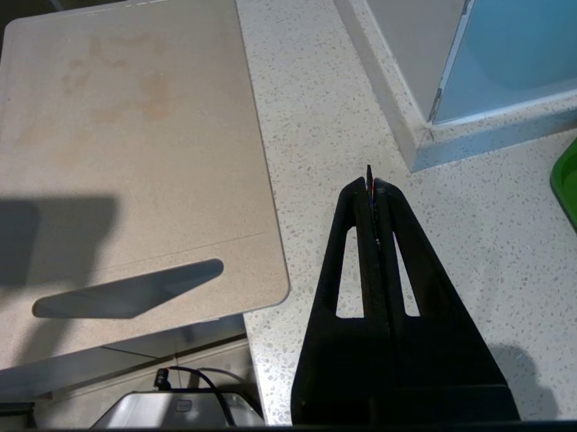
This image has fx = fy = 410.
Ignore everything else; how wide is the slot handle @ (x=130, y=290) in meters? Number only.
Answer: 0.031
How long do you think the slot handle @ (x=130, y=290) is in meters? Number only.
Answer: 0.133
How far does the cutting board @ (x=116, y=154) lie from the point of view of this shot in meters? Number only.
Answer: 0.365
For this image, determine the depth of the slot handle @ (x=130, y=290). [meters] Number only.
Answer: 0.315
